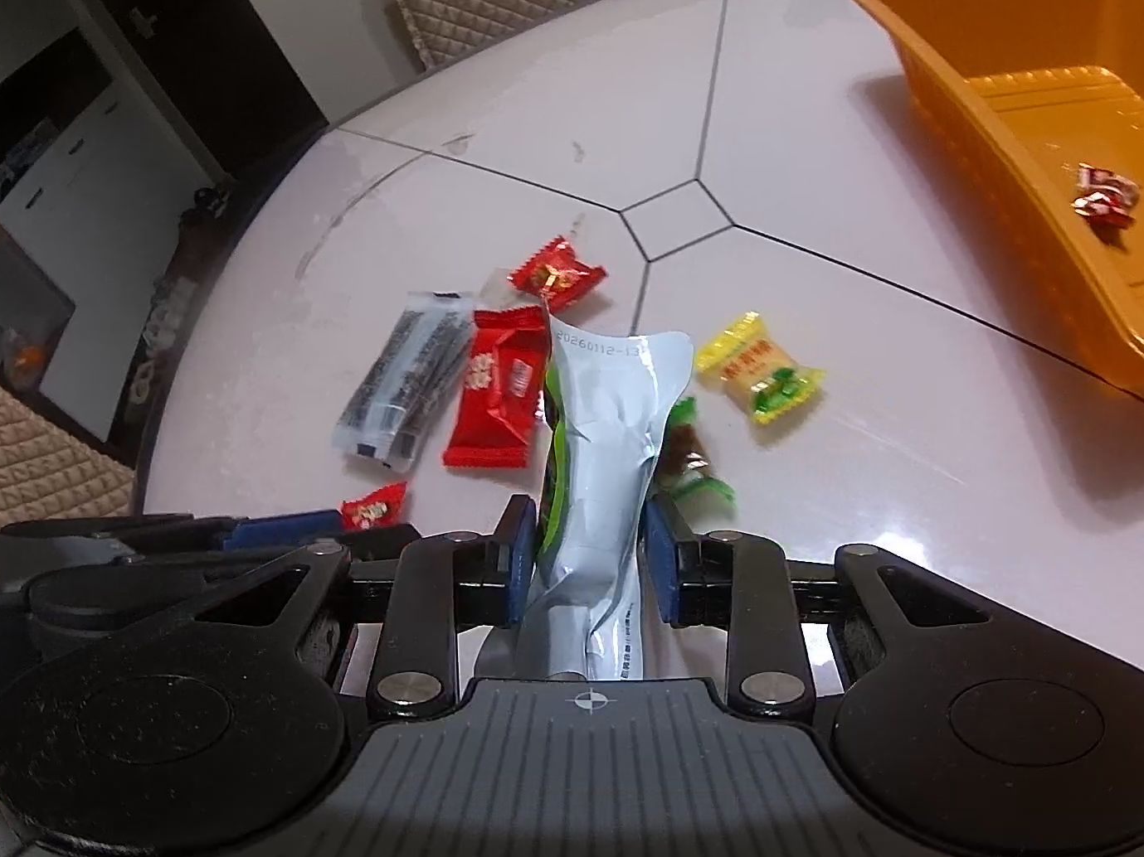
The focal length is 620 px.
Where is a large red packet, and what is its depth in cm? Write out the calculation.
Pixel: (510, 350)
Endpoints: (483, 467), (516, 307)
Size in the image = √((516 − 483)² + (467 − 307)²) = 163 px
Physical size ≈ 6.6 cm
Distance from the camera = focal length × physical size / size in the image = 620 × 6.6 / 163 = 25.1 cm
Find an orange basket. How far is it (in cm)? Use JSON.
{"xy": [1036, 69], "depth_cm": 27.9}
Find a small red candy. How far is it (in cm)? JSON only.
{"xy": [552, 275], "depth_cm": 27.7}
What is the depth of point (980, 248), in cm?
22.9
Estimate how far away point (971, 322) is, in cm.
21.1
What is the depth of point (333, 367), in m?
0.322
